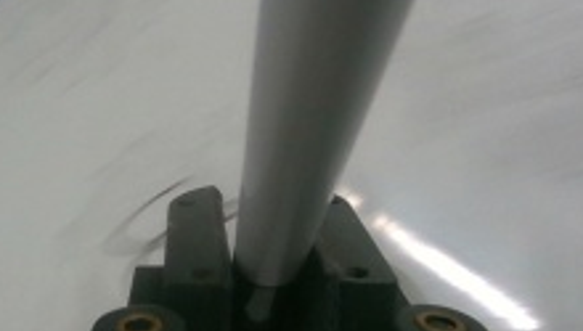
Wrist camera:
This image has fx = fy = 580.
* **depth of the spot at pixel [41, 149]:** 0.170m
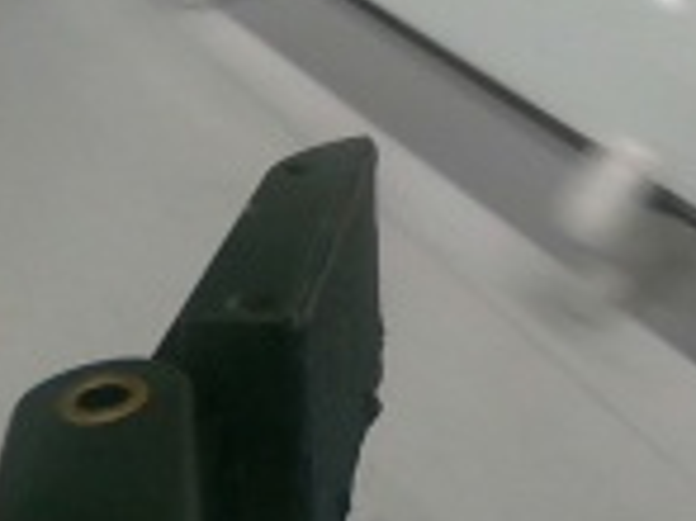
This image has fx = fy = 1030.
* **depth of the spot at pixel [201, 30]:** 0.310m
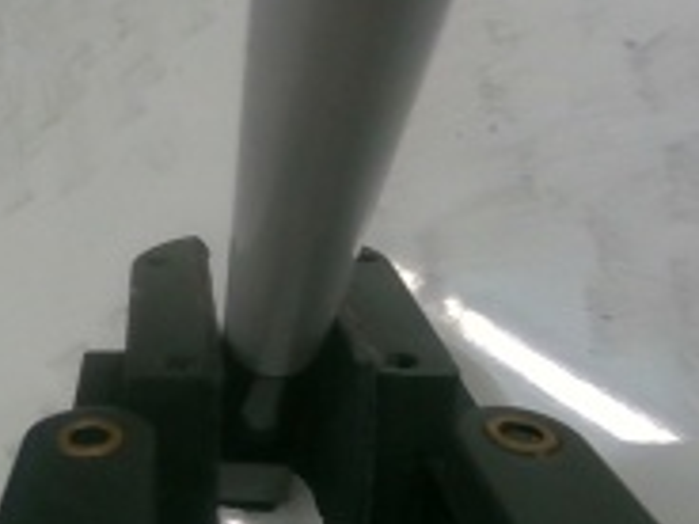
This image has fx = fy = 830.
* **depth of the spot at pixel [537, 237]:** 0.116m
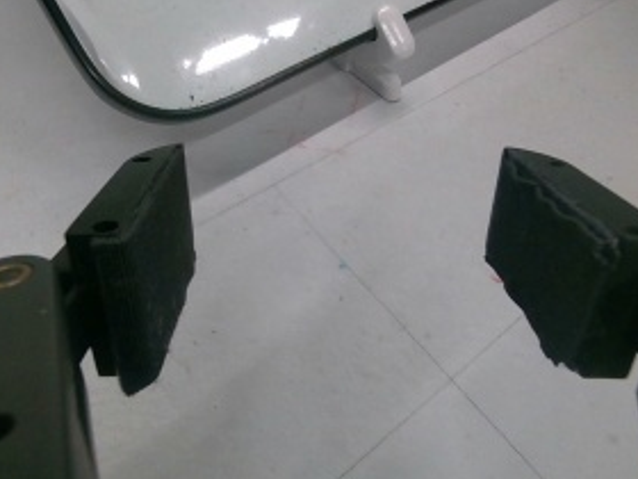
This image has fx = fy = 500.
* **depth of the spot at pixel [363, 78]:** 0.220m
